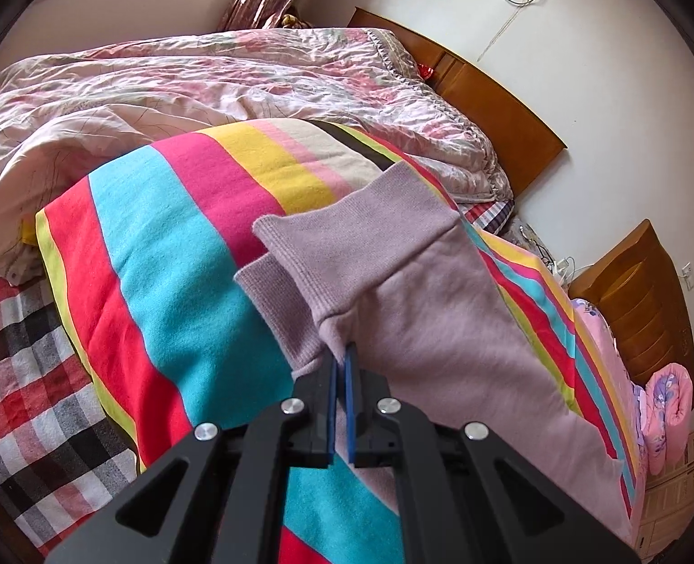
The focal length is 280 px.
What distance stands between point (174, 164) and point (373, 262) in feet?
0.518

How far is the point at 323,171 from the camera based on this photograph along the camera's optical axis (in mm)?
212

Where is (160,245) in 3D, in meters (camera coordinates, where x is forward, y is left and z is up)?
(0.131, 0.105, 0.020)

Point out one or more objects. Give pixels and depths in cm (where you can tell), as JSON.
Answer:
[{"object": "pink floral quilt", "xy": [186, 88], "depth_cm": 37.7}, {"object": "ribbed cuffs", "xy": [344, 228], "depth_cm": 16.5}, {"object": "wooden headboard", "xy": [643, 284]}]

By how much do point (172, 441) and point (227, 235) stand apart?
0.388 feet

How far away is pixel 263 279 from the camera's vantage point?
0.138 m

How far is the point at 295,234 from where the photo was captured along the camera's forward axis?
5.84 inches

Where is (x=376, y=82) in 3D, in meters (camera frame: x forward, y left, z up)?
(1.059, -0.141, 0.931)

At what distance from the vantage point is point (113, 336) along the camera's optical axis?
0.118 m

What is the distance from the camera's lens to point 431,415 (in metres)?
0.140

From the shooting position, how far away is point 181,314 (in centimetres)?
11.9

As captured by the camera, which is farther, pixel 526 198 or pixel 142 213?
pixel 526 198

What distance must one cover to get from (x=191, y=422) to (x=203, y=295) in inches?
2.53

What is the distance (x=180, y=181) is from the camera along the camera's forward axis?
0.155 m

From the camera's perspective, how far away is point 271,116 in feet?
1.358

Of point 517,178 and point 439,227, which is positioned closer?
point 439,227

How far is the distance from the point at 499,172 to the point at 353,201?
134.9 centimetres
